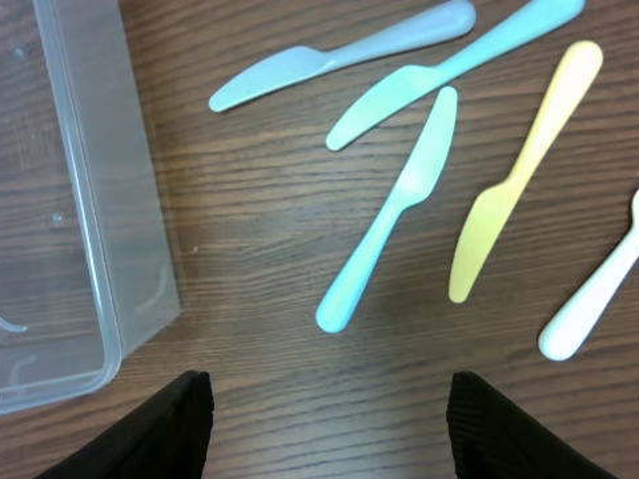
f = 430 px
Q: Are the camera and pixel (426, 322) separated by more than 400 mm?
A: nope
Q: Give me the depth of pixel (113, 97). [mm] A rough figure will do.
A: 258
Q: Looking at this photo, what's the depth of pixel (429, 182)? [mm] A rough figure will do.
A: 270
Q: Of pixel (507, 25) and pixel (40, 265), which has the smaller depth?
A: pixel (507, 25)
